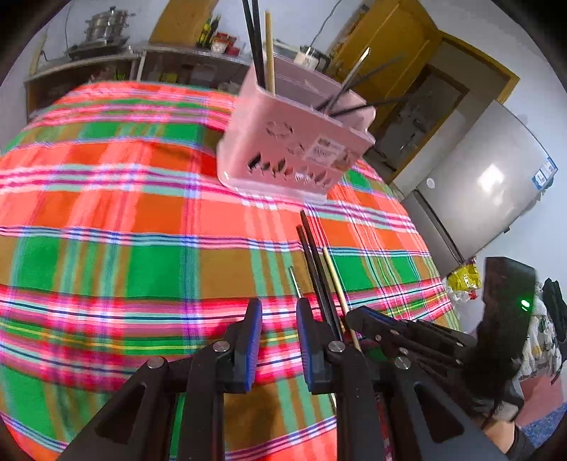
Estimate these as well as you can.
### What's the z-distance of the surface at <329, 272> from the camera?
I'd say 217 millimetres.

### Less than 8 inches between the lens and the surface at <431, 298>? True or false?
False

